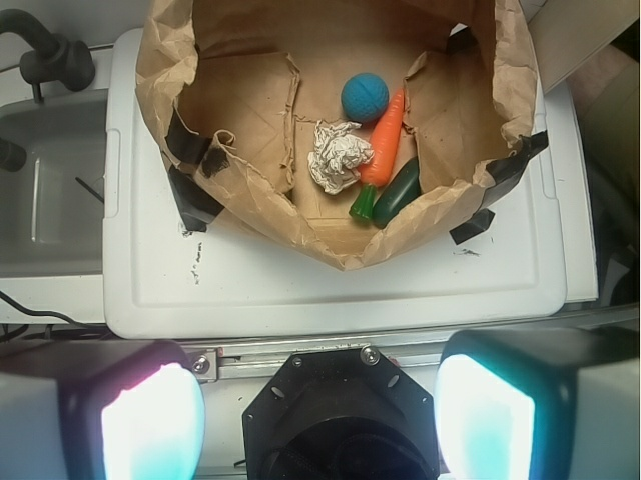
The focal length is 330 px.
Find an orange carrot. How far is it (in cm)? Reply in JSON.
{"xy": [375, 172], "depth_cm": 26.8}
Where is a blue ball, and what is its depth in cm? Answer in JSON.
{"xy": [366, 94], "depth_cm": 26.0}
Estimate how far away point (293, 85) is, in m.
0.289
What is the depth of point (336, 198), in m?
0.287
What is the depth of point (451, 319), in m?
0.284
